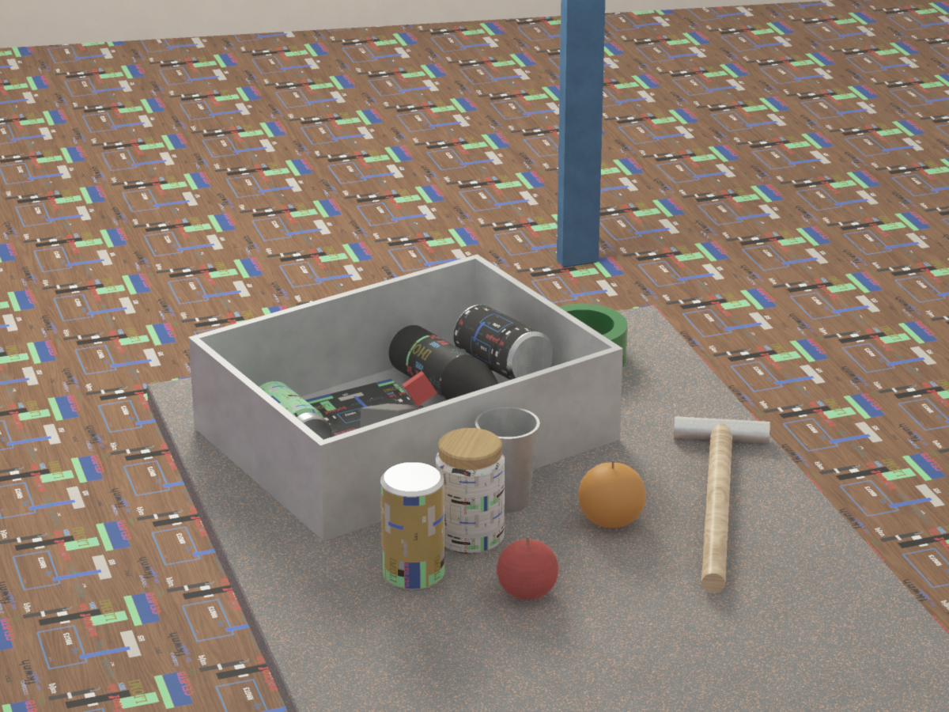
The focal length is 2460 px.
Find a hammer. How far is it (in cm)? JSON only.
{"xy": [718, 483], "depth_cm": 272.6}
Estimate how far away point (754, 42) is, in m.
5.97
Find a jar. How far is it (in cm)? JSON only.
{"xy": [472, 490], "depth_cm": 260.1}
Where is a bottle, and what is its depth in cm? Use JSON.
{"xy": [439, 362], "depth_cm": 290.0}
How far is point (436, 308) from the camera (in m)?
3.02
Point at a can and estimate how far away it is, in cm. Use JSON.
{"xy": [413, 526], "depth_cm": 254.1}
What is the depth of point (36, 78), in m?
5.76
